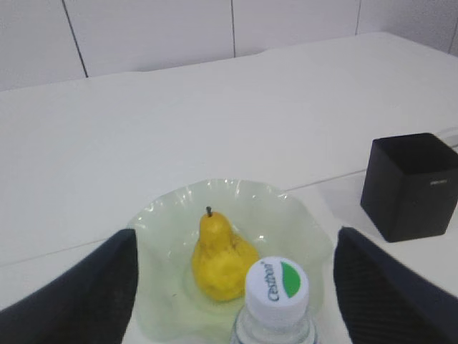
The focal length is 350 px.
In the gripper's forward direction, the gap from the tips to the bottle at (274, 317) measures 33 mm.
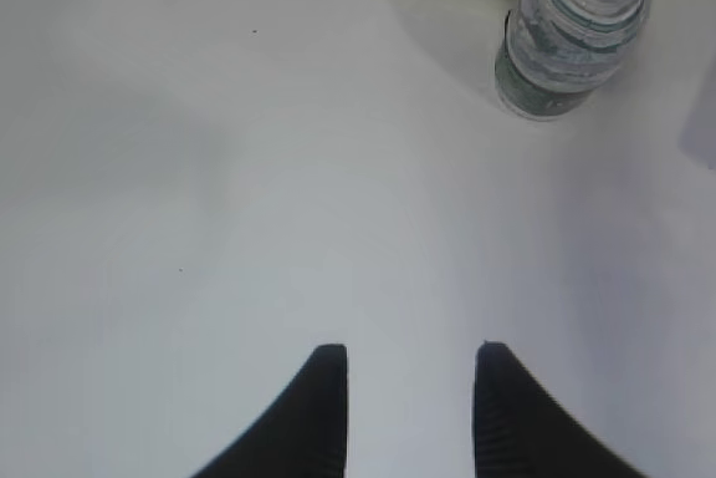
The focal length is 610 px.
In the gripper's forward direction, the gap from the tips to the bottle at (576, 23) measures 165 mm.
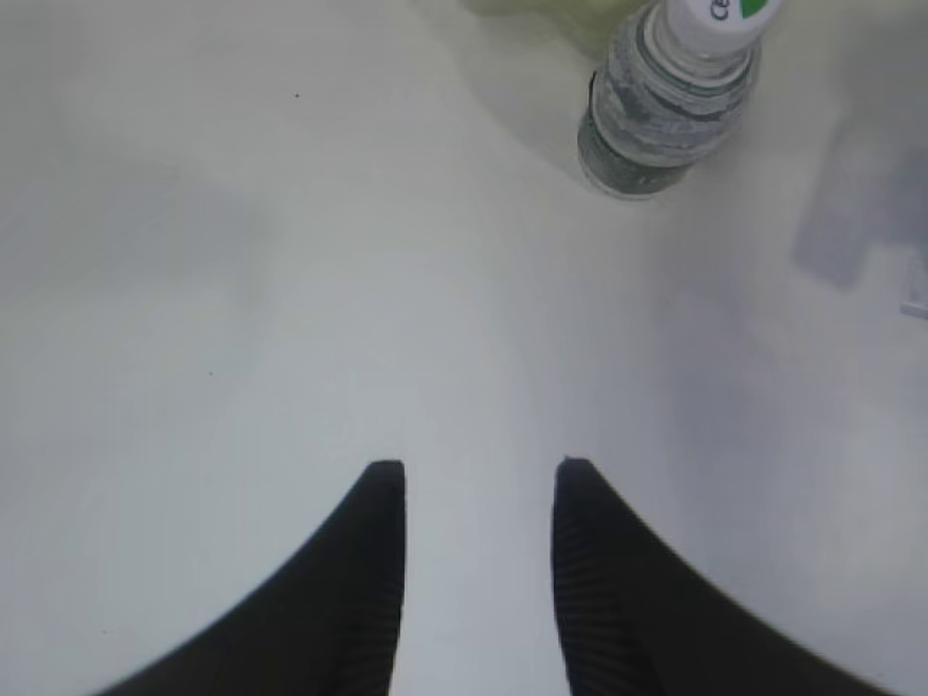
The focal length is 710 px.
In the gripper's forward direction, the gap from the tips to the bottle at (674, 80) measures 163 mm.
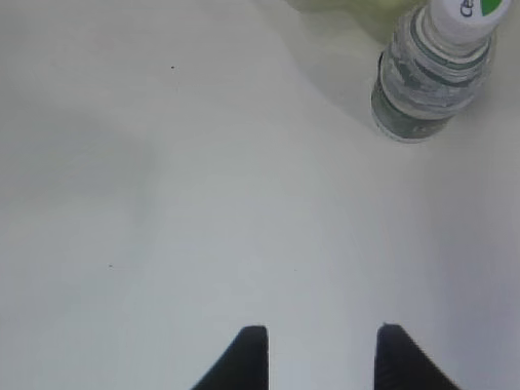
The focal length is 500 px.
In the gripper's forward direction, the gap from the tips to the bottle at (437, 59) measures 164 mm.
